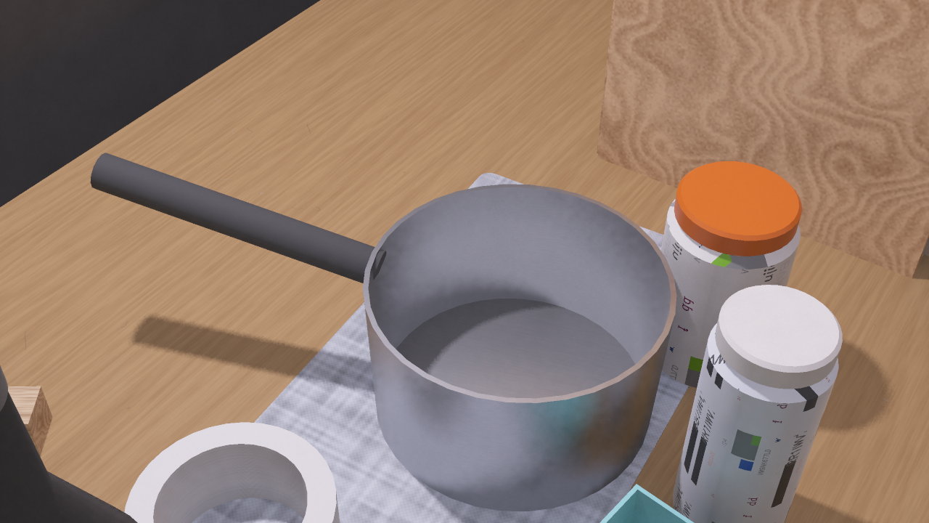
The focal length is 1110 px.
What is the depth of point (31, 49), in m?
0.879
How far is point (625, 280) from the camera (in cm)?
66.7
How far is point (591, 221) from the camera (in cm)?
66.4
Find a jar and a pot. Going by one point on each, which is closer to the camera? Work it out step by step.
Jar: pixel (723, 249), depth: about 59.6 cm
Pot: pixel (483, 328), depth: about 70.5 cm
Compare the depths: 59.6 < 70.5
Answer: jar
